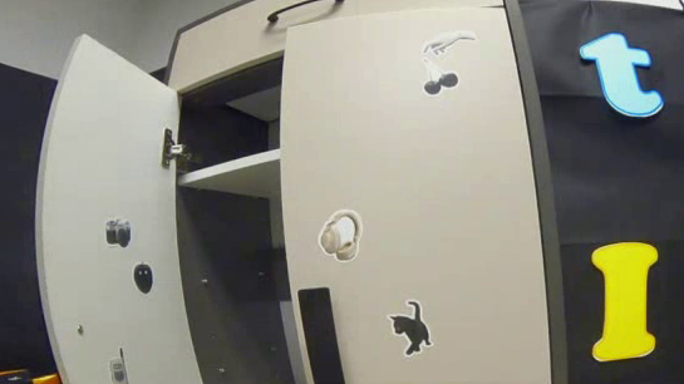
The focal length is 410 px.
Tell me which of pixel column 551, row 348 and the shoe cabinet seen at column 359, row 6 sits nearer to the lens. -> Pixel column 551, row 348
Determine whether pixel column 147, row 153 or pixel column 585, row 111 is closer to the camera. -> Pixel column 147, row 153
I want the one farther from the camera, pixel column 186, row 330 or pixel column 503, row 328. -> Pixel column 186, row 330
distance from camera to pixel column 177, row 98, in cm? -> 58.7 centimeters
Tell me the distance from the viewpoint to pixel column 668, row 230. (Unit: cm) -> 70.2 centimeters
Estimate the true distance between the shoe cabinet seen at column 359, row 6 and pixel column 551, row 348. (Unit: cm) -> 52.3 centimeters
